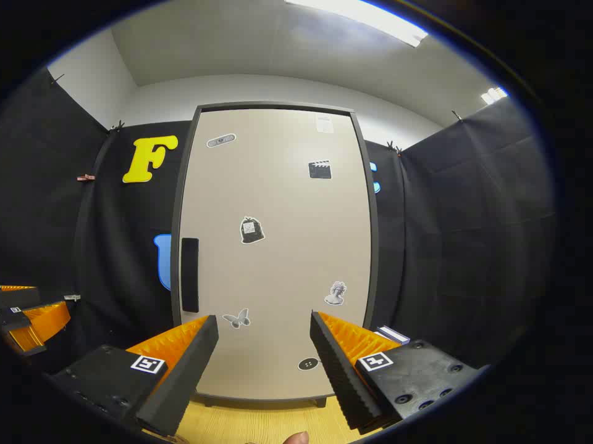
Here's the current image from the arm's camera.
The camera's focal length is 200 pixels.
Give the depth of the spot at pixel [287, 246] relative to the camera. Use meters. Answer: That's 0.336 m.
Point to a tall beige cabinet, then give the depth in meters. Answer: [277, 246], 0.334 m
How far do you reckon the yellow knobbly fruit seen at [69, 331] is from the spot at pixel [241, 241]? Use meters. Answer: I can't spot any yellow knobbly fruit.
